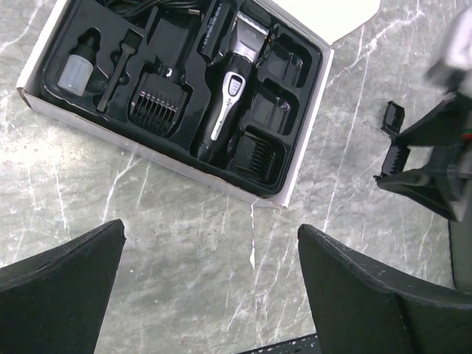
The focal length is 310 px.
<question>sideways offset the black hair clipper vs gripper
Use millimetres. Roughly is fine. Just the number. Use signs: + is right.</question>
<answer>32</answer>
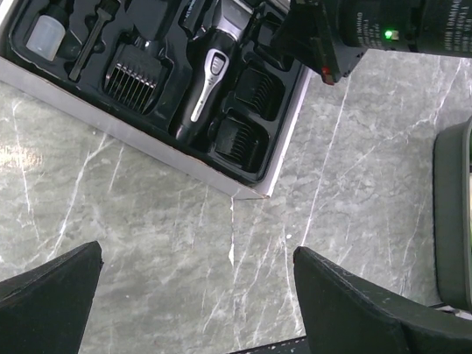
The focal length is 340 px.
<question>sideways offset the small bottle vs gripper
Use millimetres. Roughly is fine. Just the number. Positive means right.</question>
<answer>-123</answer>
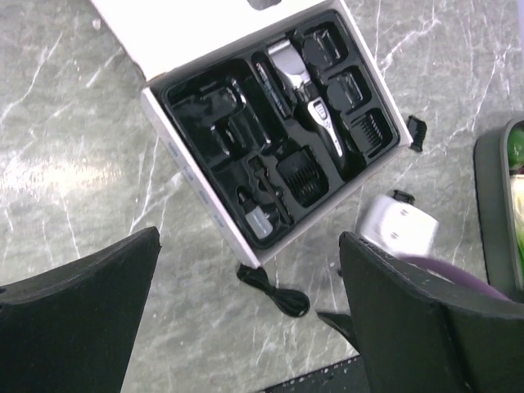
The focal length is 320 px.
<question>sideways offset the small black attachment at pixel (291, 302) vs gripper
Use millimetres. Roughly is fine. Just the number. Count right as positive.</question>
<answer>44</answer>
